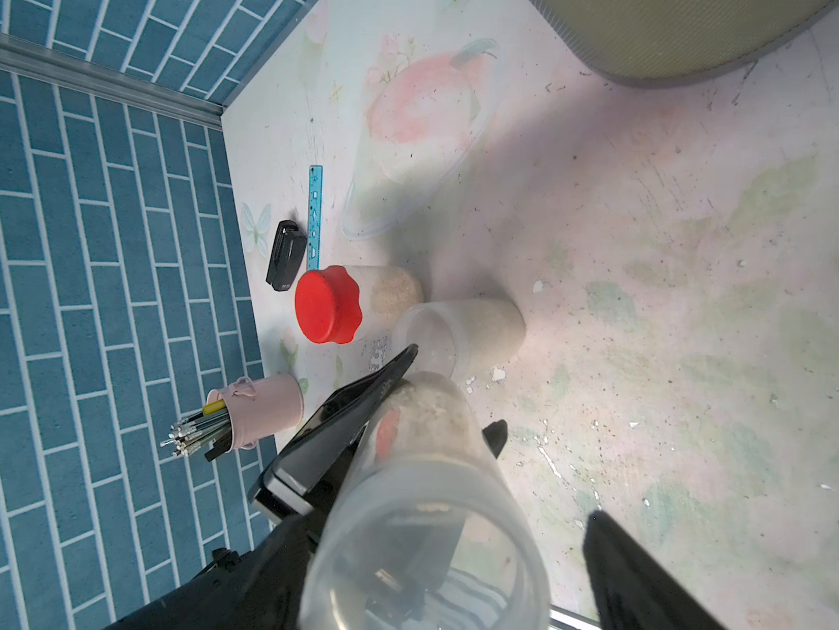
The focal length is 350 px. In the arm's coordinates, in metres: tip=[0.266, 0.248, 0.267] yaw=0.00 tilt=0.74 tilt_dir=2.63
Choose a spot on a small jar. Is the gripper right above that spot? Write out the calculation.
Small jar: pixel (353, 303)
Spot straight below the gripper: (632, 360)
Error right in the image ≈ -0.215 m
Error up in the image ≈ 0.039 m
Image right, in the arm's axes = (cos(yaw), sin(yaw)) = (cos(0.00), sin(0.00)) = (1.000, 0.000)
Image up, in the arm's axes = (-sin(yaw), cos(yaw)) = (0.000, 1.000)
Move = error right × image right + error up × image up = -0.215 × (1.000, 0.000) + 0.039 × (0.000, 1.000) = (-0.215, 0.039) m
New position = tip + move = (0.266, 0.248) + (-0.215, 0.039) = (0.051, 0.287) m
Length of the move = √((-0.215)² + 0.039²) = 0.219 m
Lined up (within 0.02 m)? 0.219 ≥ 0.02, so no
